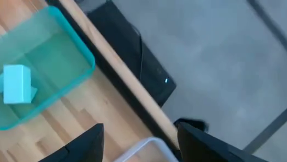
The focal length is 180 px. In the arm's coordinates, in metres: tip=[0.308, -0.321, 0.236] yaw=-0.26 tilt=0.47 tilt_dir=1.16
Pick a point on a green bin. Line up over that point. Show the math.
Green bin: pixel (59, 55)
Where the gripper would land: (121, 122)
Gap right in the picture ≈ -0.125 m
Gap up in the picture ≈ 0.129 m
Picture right, in the arm's axes = (cos(yaw), sin(yaw)) = (cos(-0.26), sin(-0.26)) = (0.966, -0.257)
Picture up, in the arm's axes = (-sin(yaw), cos(yaw)) = (0.257, 0.966)
Move = gap right · picture right + gap up · picture up = -0.125 · (0.966, -0.257) + 0.129 · (0.257, 0.966) = (-0.088, 0.157) m
Goal = tip + move = (0.308, -0.321) + (-0.088, 0.157) = (0.220, -0.164) m
Distance to move = √((-0.088)² + 0.157²) = 0.180 m
Lined up before the move (within 0.02 m)? 0.180 ≥ 0.02, so no
